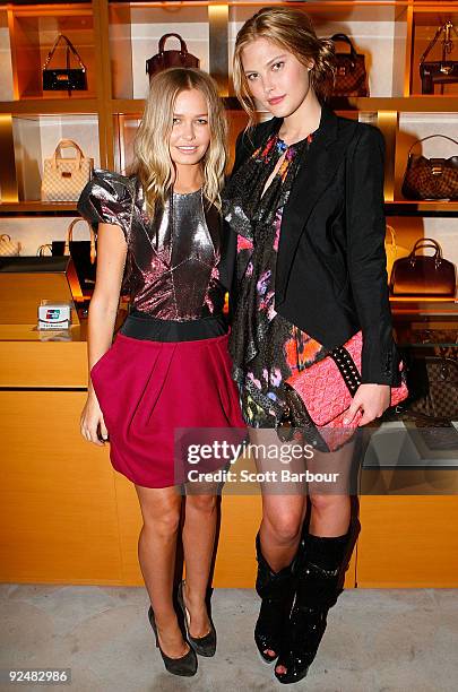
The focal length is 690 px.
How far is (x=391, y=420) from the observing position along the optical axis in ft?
8.23

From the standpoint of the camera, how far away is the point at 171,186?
1.79 m

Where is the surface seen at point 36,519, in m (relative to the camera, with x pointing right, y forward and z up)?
(-0.66, 2.38, -0.60)

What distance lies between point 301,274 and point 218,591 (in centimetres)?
133

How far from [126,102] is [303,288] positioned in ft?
4.51

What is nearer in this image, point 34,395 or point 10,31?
point 34,395

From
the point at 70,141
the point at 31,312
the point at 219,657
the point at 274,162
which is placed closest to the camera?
the point at 274,162

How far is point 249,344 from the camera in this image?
1773 mm

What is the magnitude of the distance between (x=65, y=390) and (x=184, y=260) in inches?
28.7

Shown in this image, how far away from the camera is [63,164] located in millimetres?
2938

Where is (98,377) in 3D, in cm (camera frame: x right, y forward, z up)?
(-35, 186, -8)

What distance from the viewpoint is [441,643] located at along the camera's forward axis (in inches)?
86.0

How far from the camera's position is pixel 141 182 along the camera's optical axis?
1765mm

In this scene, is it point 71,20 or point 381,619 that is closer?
point 381,619

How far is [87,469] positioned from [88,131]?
159cm

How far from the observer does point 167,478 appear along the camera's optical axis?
1.86m

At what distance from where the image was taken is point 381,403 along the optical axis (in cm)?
170

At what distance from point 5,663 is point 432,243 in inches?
94.0

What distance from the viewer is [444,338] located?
243 cm

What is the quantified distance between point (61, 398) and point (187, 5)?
5.40 ft

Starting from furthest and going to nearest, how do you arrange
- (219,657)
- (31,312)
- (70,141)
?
1. (70,141)
2. (31,312)
3. (219,657)

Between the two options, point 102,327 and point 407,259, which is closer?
point 102,327

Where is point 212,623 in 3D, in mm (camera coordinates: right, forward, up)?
(-55, 2227, -897)
